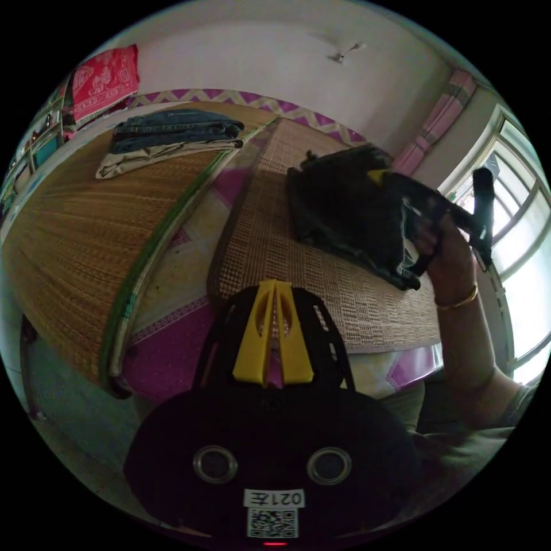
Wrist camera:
**Question:** The surface at (346, 143) vs the surface at (209, 165): how much deeper into the scene is the first?
**Answer:** About 119.2 cm further away.

**Question:** distance the surface at (348, 145) and the surface at (141, 344)
**Answer:** Approximately 253.3 cm.

**Question:** which one is more distant the surface at (348, 145) or the surface at (389, 352)
**Answer:** The surface at (348, 145), it's more distant.

**Question:** Using depth, how far is the surface at (389, 352) from the surface at (232, 287)?
**Answer:** I'd say 37.3 cm.

**Question:** The surface at (141, 344): more than 9 cm from the lens or not?
**Answer:** Yes.

**Question:** dist the surface at (209, 165) to the surface at (346, 143)?
**Answer:** Close to 220.5 cm.

**Question:** Relative to the camera, is the surface at (274, 235) farther off than the surface at (232, 287)?
**Answer:** Yes.

